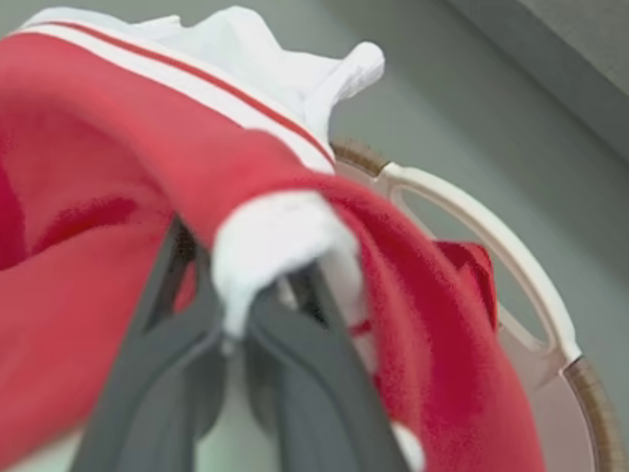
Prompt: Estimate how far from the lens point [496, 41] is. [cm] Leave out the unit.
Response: 52.4

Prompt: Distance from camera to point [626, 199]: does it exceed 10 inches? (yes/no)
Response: Yes.

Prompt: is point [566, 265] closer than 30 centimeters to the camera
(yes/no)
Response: No.

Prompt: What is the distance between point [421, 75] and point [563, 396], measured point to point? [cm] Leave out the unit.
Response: 30.9

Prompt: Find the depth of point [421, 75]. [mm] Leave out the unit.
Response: 563

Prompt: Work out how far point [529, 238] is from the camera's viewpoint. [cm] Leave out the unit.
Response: 51.8

